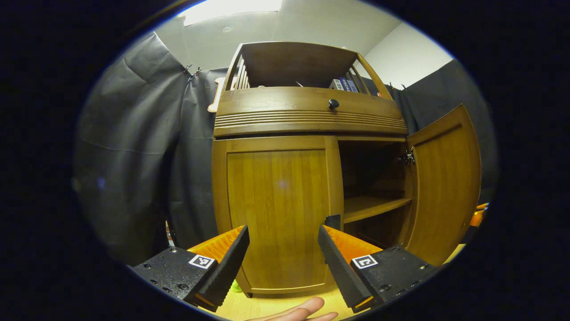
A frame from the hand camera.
- How far apart are pixel x=325, y=146 and pixel x=375, y=210 in real space, point to point?
(A) 21 cm (B) 13 cm
- A
- Is pixel x=189, y=73 further back in the scene than pixel x=325, y=146?
(A) Yes (B) No
- A
- Which is the closer of the two, pixel x=356, y=88 or pixel x=367, y=139?
(A) pixel x=356, y=88 (B) pixel x=367, y=139
- B
- Pixel x=371, y=68 further away than pixel x=375, y=210?
(A) Yes (B) No
- A
- Could you estimate how far pixel x=263, y=113 is from the camera?
(A) 8 cm (B) 51 cm (C) 27 cm (D) 14 cm
- C
- In the actual world, pixel x=189, y=73 is how far from pixel x=371, y=68?
(A) 208 cm (B) 141 cm (C) 306 cm (D) 96 cm
- D
